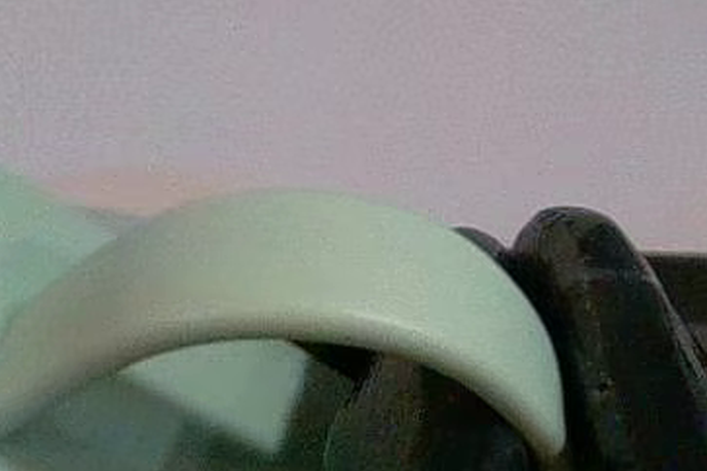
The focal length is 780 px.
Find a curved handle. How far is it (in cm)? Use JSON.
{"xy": [265, 287], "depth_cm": 5.9}
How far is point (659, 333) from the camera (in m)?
0.065
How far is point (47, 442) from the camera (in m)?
0.071
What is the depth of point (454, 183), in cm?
11.0
